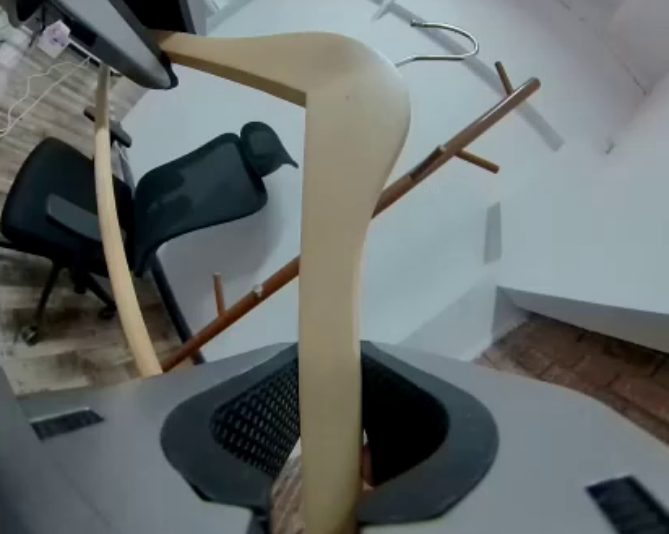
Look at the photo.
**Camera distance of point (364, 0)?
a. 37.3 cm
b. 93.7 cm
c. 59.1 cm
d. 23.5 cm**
b

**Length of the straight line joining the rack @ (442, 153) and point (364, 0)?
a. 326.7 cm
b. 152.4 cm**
b

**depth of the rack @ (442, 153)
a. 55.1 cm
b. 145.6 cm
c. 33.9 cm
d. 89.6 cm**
c

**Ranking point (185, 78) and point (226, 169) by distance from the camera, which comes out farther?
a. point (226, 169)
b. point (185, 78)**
b

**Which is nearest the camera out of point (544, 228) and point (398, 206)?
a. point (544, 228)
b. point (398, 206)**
a

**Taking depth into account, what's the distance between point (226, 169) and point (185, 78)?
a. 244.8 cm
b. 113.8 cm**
b

